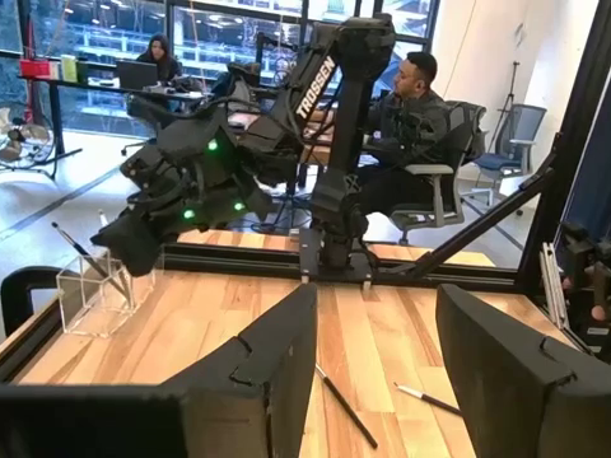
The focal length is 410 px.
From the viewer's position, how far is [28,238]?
8.644ft

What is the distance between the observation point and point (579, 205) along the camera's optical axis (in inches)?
105.26

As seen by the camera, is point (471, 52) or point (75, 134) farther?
point (75, 134)

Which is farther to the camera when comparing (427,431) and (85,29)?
(85,29)

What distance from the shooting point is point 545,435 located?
0.057 m

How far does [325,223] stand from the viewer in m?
0.686

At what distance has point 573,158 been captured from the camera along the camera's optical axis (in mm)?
639

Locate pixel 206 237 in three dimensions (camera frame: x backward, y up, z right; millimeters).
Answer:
(-834, -17, -192)

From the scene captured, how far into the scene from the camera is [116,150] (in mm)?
4258

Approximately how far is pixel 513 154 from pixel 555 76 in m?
0.766

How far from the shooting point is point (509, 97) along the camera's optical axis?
376.0 cm

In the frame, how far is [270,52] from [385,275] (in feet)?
9.825

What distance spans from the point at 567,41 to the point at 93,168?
14.746 feet

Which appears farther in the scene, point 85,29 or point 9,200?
point 85,29

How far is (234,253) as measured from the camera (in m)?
0.749

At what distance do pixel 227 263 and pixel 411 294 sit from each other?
320 mm

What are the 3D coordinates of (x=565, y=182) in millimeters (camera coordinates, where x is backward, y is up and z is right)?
(-653, 78, 437)

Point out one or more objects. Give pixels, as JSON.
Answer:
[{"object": "clear holder", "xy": [92, 289]}]
